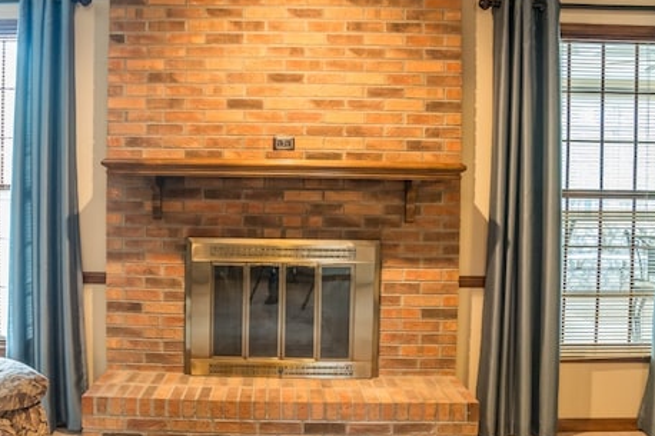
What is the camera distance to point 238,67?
8.86 ft

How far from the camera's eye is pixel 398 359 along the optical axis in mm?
2853

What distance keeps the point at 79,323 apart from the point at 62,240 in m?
0.47

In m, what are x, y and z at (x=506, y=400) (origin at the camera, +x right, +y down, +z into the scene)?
(0.97, 1.00, 2.93)

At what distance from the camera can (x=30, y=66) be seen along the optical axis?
267cm

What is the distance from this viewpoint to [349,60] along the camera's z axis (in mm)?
2736

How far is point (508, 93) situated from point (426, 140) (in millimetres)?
524

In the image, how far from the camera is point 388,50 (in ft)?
9.04

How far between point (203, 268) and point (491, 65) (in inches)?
77.5

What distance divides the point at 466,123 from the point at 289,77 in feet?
3.41

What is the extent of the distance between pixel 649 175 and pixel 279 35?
2.29 meters

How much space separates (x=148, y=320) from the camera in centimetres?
276

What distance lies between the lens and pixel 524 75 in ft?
9.25

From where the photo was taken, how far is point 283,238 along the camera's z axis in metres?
2.79

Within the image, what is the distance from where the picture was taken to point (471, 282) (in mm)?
2997

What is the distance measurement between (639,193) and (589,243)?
1.33 ft

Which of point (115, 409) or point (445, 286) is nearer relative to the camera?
point (115, 409)

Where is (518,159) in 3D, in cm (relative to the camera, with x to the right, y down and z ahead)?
(102, -32, 285)

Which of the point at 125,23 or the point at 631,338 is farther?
the point at 631,338

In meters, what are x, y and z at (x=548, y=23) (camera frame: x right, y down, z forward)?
(1.19, -1.05, 2.84)

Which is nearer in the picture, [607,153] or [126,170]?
[126,170]
